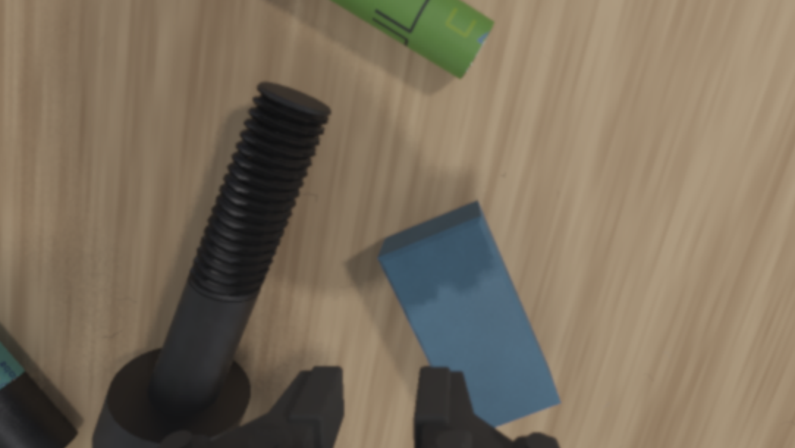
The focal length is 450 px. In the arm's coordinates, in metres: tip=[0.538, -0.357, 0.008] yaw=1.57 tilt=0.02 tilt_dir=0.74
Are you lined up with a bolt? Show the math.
Bolt: at (216, 293)
Where the gripper would land: (405, 282)
Error right in the picture ~ -0.047 m
Error up in the picture ~ 0.012 m, ignoring height (the point only appears below the landing spot because of the viewpoint)
Picture right, in the arm's axes = (cos(yaw), sin(yaw)) = (cos(1.57), sin(1.57)) = (0.001, 1.000)
Picture up, in the arm's axes = (-sin(yaw), cos(yaw)) = (-1.000, 0.001)
Move = error right * picture right + error up * picture up = -0.047 * (0.001, 1.000) + 0.012 * (-1.000, 0.001) = (-0.012, -0.047) m
Target = tip + move = (0.538, -0.357) + (-0.012, -0.047) = (0.526, -0.404) m
Length of the move = sqrt((-0.012)**2 + (-0.047)**2) = 0.049 m
Lined up (within 0.02 m)? 0.049 >= 0.02, so no
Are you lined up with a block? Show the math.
Block: at (470, 313)
Where the gripper would land: (405, 282)
Error right in the picture ~ 0.021 m
Error up in the picture ~ 0.000 m
Picture right, in the arm's axes = (cos(yaw), sin(yaw)) = (cos(1.57), sin(1.57)) = (0.001, 1.000)
Picture up, in the arm's axes = (-sin(yaw), cos(yaw)) = (-1.000, 0.001)
Move = error right * picture right + error up * picture up = 0.021 * (0.001, 1.000) + 0.000 * (-1.000, 0.001) = (0.000, 0.021) m
Target = tip + move = (0.538, -0.357) + (0.000, 0.021) = (0.538, -0.336) m
Length of the move = sqrt(0.000**2 + 0.021**2) = 0.021 m
Lined up (within 0.02 m)? 0.021 >= 0.02, so no
